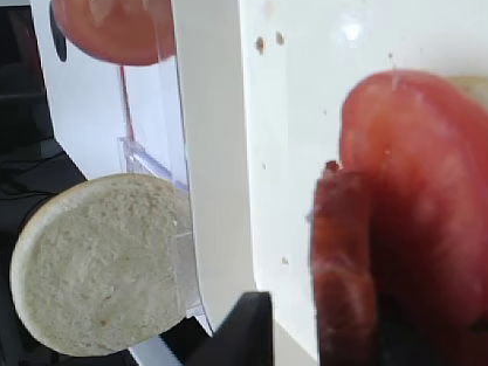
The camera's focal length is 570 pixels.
the tomato slice at pixel [131, 30] along-axis offset from the jaw tips:
0.139 m
claw alignment to the tomato slice at pixel [131, 30]:
0.075 m left, 0.045 m up
